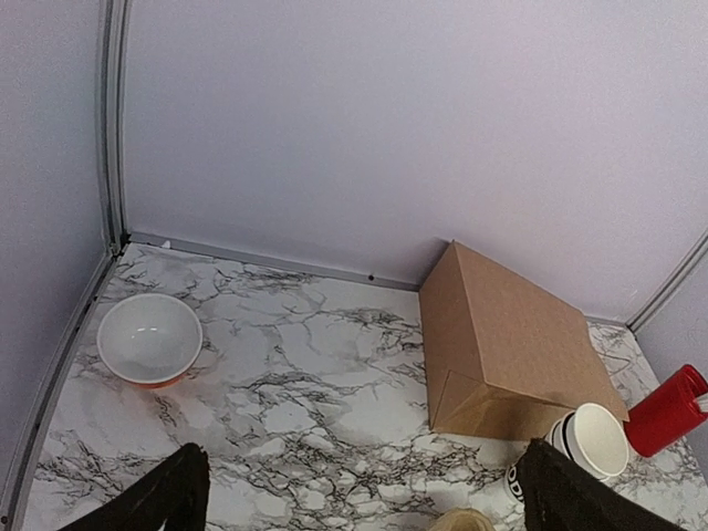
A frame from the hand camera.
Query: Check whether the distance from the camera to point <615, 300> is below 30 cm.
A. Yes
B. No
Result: B
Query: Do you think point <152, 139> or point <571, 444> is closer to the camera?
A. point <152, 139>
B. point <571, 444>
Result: B
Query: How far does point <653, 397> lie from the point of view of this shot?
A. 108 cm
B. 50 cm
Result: B
